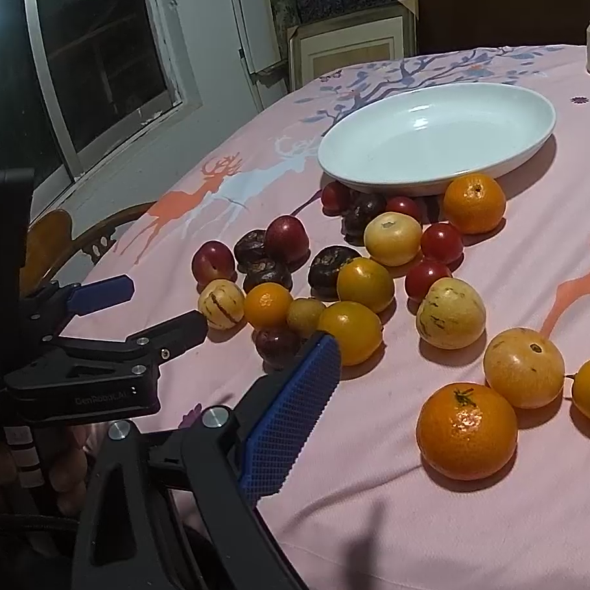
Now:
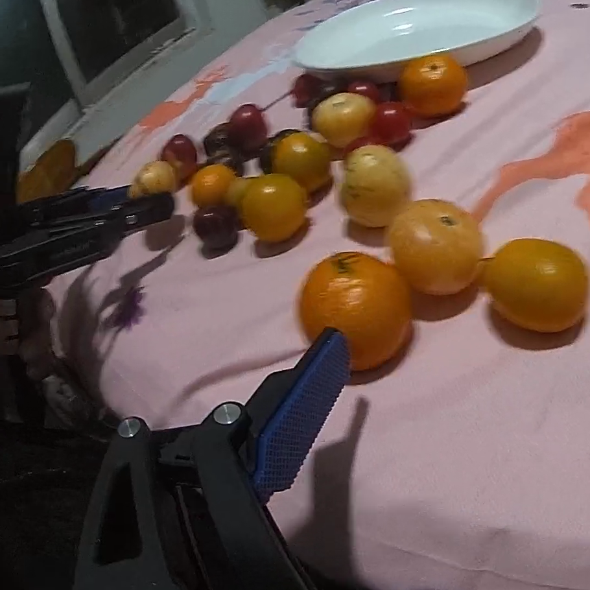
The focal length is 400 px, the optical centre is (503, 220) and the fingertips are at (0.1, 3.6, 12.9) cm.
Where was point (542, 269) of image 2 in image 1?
out of view
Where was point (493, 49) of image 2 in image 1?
[520, 161]
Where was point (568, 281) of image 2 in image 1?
out of view
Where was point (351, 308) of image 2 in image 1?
[480, 434]
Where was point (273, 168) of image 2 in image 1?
[338, 293]
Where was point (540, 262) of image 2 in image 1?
out of view
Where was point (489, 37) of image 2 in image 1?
[518, 152]
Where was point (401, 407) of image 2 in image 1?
[525, 502]
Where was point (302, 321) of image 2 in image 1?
[427, 447]
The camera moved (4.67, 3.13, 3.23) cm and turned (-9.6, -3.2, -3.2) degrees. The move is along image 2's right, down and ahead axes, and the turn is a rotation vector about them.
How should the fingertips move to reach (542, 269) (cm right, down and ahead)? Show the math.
Same point in image 1: out of view, so can't triangulate
Depth by eye ~ 13.6 cm
Right of the camera = (x - centre x) * depth / focal length = (542 - 503) * 13.6 / 400 = 1.3 cm
Down from the camera = (y - centre y) * depth / focal length = (269 - 220) * 13.6 / 400 = 1.7 cm
Offset = (right, down, depth) - fingertips = (1.3, 1.7, 13.6) - (0.1, 3.6, 12.9) = (1.2, -1.9, 0.7) cm
Would closing now pinch that exact spot? maybe
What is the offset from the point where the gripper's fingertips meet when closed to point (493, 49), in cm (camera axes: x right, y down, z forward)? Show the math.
Same point in image 1: (520, 161)
Lens distortion: small
Without the rotation = (520, 161) rotated by (9.6, 3.2, 3.2) degrees = (549, 91)
Disparity in x = 549 - 493 = 56 px
Pixels from centre = 549 - 503 = 46 px
Depth = (focal length * move right - pixels from centre * move ahead) / disparity = (400 * 4.67 - 46 * 3.23) / 56 = (1868 - 148.58) / 56 = 1719.42 / 56 = 30.7 cm
Right of the camera ~ -0.8 cm
Down from the camera ~ -14.0 cm
Offset = (right, down, depth) - fingertips = (-0.8, -14.0, 30.7) - (0.1, 3.6, 12.9) = (-0.9, -17.6, 17.8) cm
Would closing now pinch that exact spot? no
